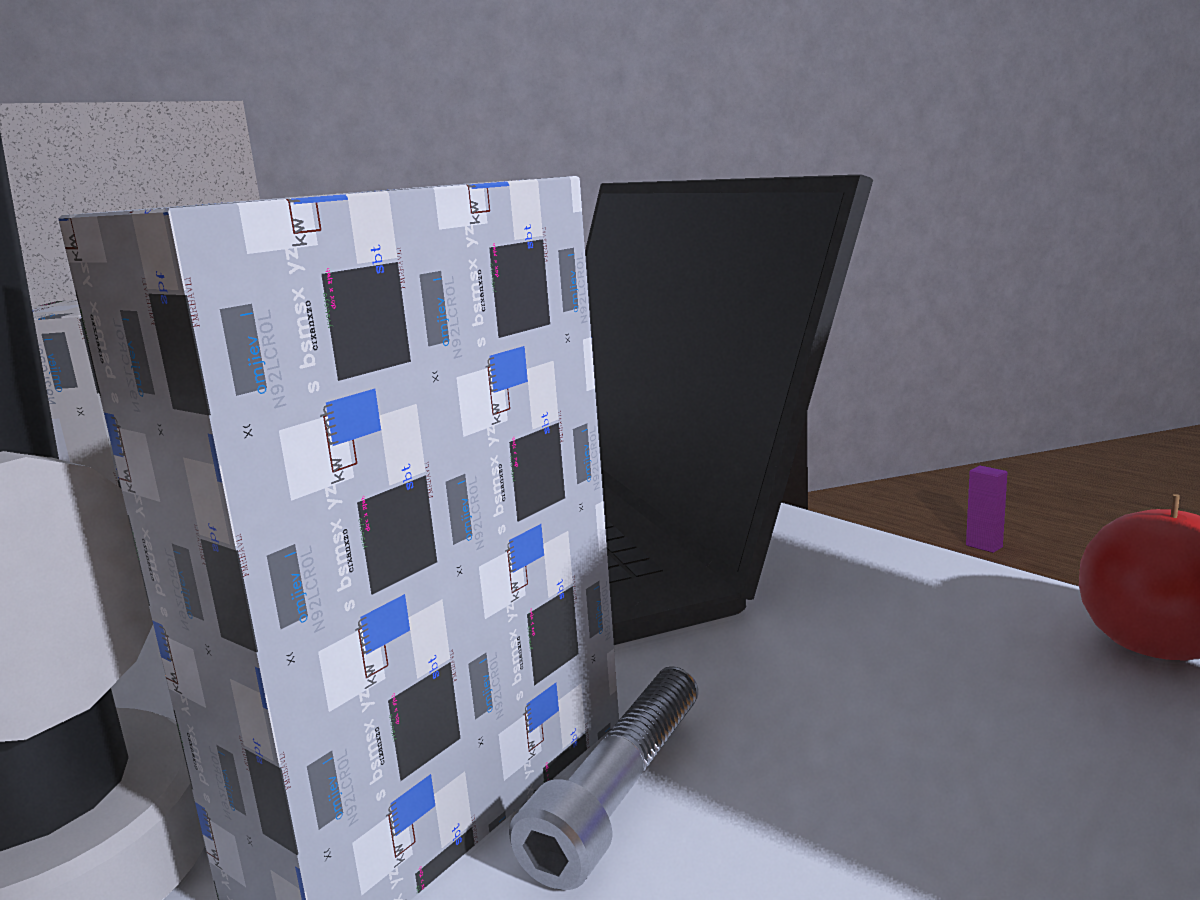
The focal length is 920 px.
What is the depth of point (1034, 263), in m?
3.14
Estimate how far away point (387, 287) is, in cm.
26.8
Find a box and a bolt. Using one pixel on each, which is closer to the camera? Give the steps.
Box: at (360, 513), depth ~ 27.0 cm
Bolt: at (586, 802), depth ~ 30.6 cm
Depths: 27.0 < 30.6
Closer to the camera: box
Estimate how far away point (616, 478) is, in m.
0.65
